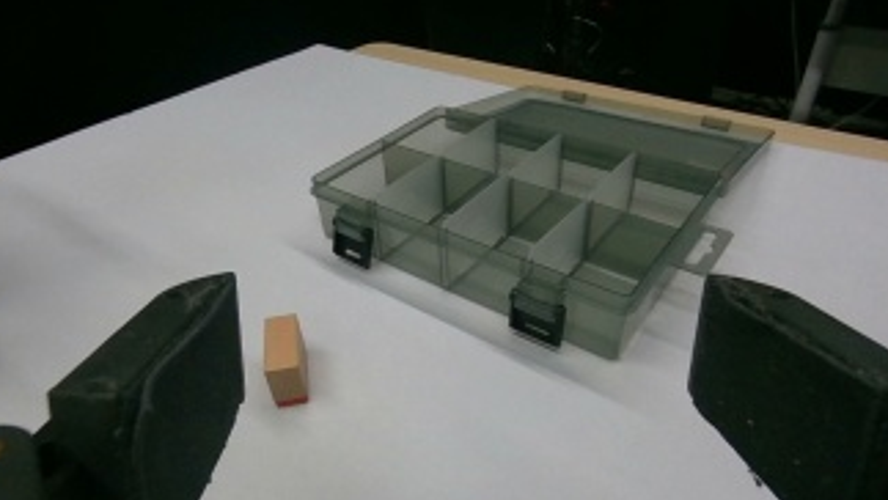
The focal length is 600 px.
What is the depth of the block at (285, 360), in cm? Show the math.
Physical size ≈ 3.9 cm
Endpoints: (285, 317), (285, 405)
Apparent size = 405 - 317 = 88 px
Distance = focal length · physical size / apparent size = 600 · 3.9 / 88 = 26.6 cm
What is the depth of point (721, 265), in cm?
32.7
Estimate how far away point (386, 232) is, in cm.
32.8
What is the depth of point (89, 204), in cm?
43.1
